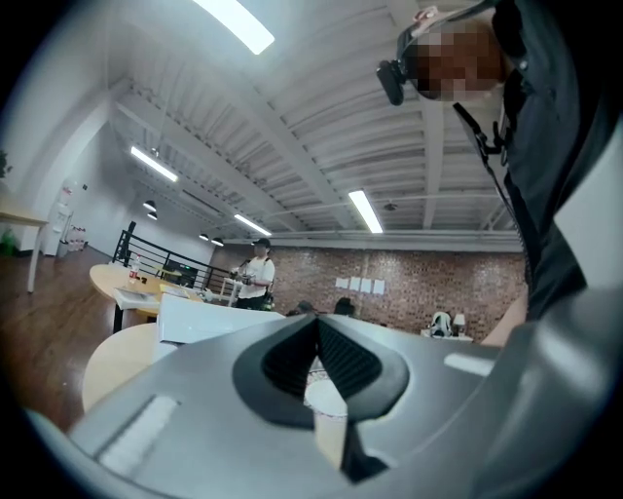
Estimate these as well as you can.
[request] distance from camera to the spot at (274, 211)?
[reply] I'd estimate 3.30 m.
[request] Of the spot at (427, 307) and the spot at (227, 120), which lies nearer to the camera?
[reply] I'd say the spot at (227, 120).
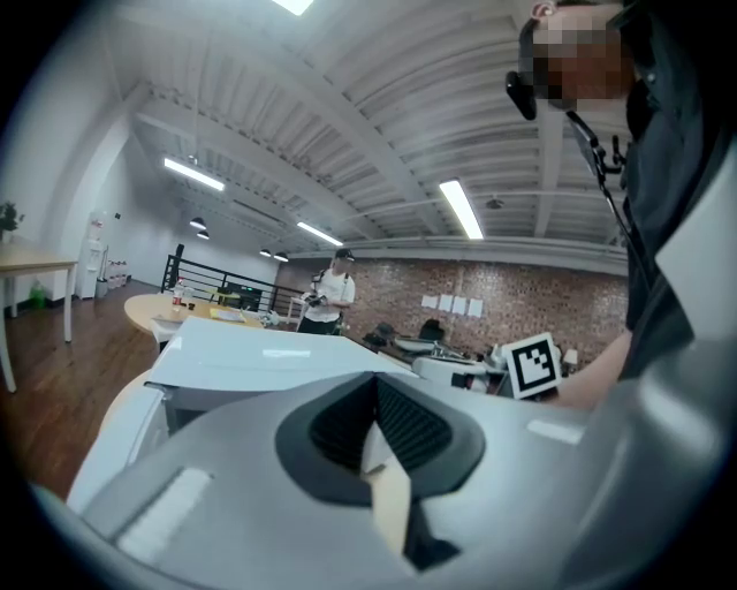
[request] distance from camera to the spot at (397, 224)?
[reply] I'd estimate 3.49 m.
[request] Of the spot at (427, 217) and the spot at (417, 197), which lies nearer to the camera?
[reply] I'd say the spot at (417, 197).
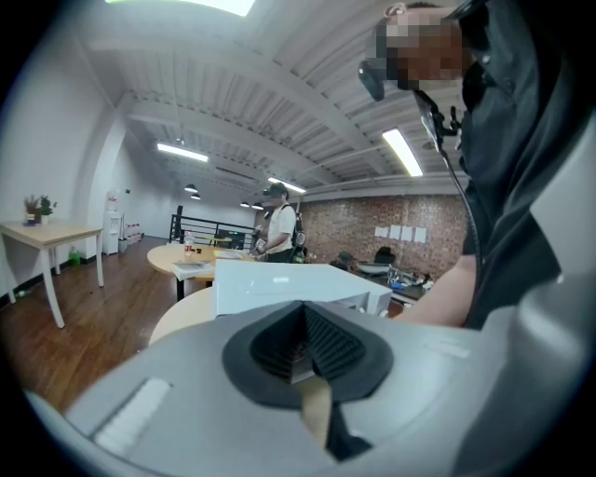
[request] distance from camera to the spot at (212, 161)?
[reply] I'd estimate 3.46 m.
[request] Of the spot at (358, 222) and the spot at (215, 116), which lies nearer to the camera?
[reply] I'd say the spot at (215, 116).
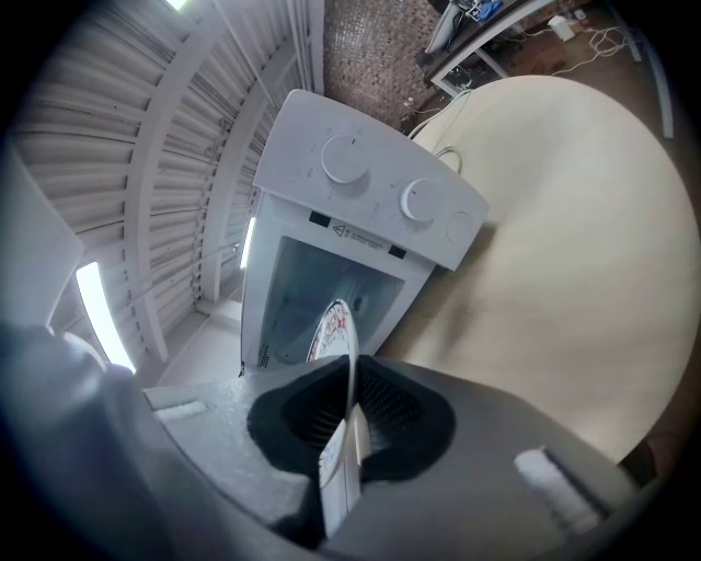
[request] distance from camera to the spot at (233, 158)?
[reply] I'd estimate 1.83 m.
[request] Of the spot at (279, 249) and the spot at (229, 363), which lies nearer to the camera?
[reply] I'd say the spot at (279, 249).
